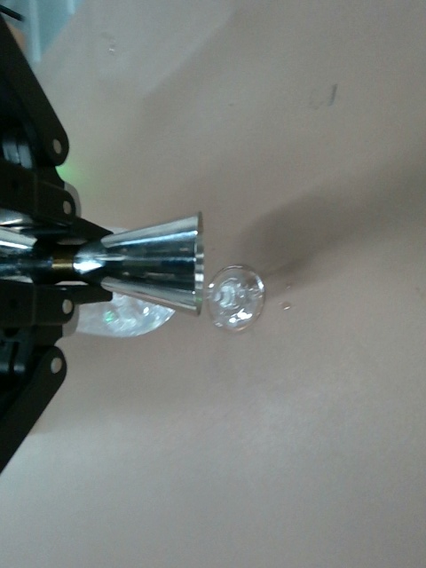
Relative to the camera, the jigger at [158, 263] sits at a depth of 118 mm.
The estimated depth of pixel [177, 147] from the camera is 436 mm.
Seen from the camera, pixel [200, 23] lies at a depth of 431 mm.
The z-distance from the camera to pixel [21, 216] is 94 mm.
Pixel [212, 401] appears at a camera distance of 362 mm.
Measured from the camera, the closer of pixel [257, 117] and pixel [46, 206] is pixel [46, 206].
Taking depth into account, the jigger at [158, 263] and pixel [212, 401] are 276 mm apart.
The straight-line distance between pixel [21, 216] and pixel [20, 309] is 26 mm.
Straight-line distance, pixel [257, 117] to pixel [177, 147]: 118 mm.
